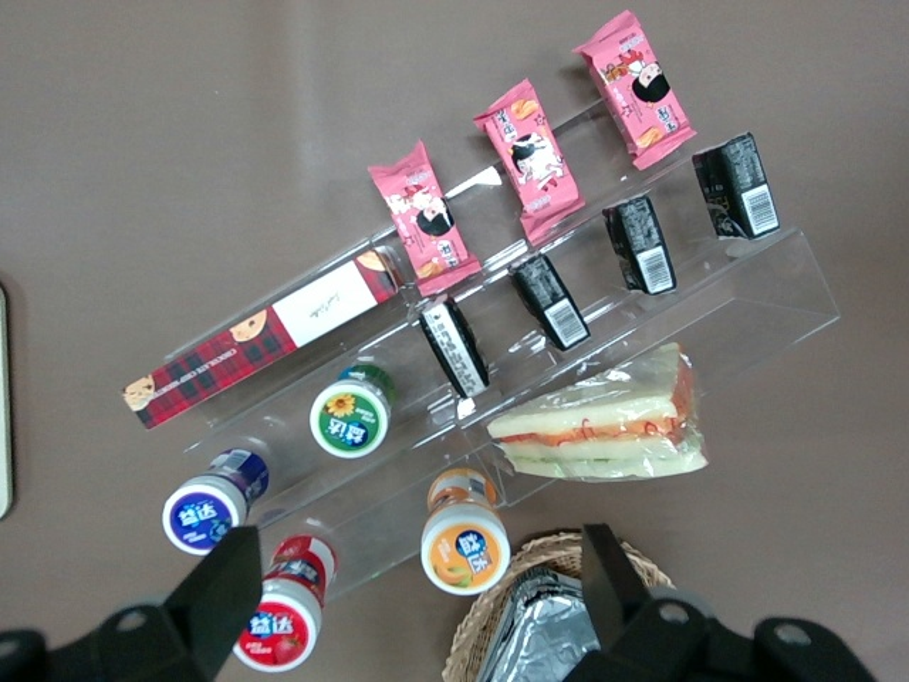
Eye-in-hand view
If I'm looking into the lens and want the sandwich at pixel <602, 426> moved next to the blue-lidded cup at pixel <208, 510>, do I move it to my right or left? right
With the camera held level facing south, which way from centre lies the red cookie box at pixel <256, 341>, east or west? east
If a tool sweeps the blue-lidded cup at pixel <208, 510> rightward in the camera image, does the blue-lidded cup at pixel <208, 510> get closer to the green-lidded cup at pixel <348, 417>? yes
